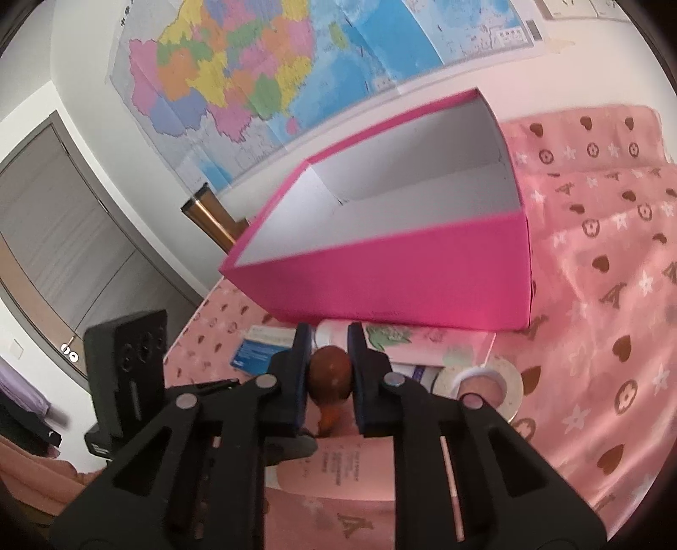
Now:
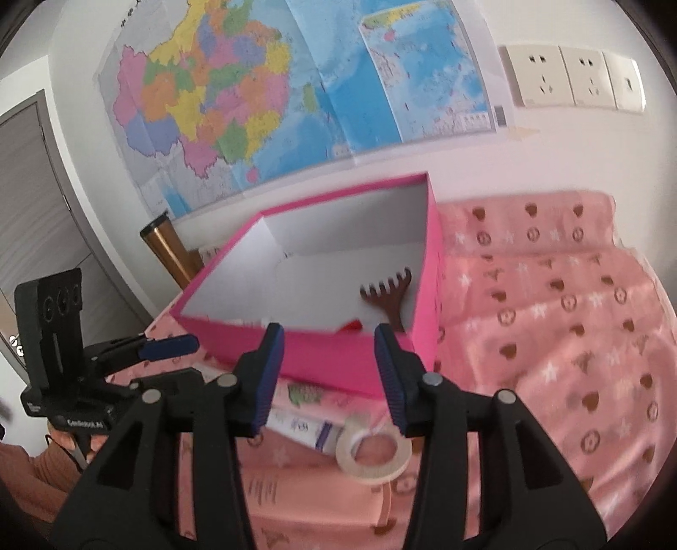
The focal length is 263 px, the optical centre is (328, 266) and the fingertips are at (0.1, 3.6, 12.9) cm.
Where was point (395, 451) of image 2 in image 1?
[505, 392]
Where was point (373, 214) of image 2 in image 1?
[429, 141]
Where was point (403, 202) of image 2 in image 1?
[460, 121]
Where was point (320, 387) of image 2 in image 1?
[404, 325]
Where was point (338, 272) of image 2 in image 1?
[403, 207]
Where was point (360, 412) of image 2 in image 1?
[460, 346]
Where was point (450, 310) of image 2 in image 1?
[533, 225]
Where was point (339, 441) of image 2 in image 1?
[437, 387]
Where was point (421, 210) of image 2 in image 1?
[481, 127]
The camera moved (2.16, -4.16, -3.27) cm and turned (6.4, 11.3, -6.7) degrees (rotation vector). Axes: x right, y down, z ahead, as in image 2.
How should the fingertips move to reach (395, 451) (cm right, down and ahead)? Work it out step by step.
Match in image 1: (505, 392)
Lens distortion: too large to triangulate
Estimated depth ≈ 16.7 cm
Right of the camera ≈ 5.4 cm
Down from the camera ≈ 14.9 cm
From the fingertips = (right, down, depth) - fingertips = (5.4, 14.9, 16.7) - (0.1, 3.6, 12.9) = (5.3, 11.3, 3.8) cm
Is that point where the fingertips would close? no
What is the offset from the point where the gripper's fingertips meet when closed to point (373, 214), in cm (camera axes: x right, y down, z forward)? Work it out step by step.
Match in image 1: (429, 141)
Lens distortion: too large to triangulate
Estimated depth ≈ 36.5 cm
Right of the camera ≈ 6.4 cm
Down from the camera ≈ -7.4 cm
From the fingertips = (right, down, depth) - fingertips = (6.4, -7.4, 36.5) - (0.1, 3.6, 12.9) = (6.3, -11.0, 23.6) cm
Is that point where the fingertips would close? no
